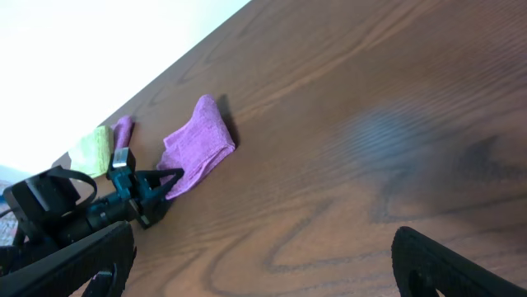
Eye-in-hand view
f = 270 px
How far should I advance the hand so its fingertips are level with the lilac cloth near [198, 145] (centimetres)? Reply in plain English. The approach depth from the fingertips to the lilac cloth near [198, 145] is about 33.8 centimetres.
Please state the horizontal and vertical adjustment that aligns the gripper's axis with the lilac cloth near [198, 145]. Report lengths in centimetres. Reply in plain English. The sideways and vertical offset from the gripper's axis to the lilac cloth near [198, 145] is 10.7 centimetres left and 11.3 centimetres down.
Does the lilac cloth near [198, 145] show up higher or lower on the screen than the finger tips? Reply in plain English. The lilac cloth near [198, 145] is higher in the picture.
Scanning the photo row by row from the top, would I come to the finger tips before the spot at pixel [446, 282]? Yes.
